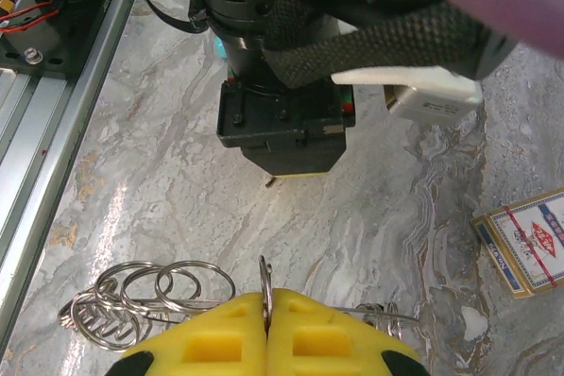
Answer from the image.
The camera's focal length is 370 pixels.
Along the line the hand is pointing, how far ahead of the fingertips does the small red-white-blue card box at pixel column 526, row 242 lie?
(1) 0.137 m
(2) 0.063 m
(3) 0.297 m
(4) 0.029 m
1
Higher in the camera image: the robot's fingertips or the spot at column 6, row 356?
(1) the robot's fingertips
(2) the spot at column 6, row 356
1
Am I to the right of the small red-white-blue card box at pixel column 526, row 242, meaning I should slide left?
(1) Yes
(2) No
2
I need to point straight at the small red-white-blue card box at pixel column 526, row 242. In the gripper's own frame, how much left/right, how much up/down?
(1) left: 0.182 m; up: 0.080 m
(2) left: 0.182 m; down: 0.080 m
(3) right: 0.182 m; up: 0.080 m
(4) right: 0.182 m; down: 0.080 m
4
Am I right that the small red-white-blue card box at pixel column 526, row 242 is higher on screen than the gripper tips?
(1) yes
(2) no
1
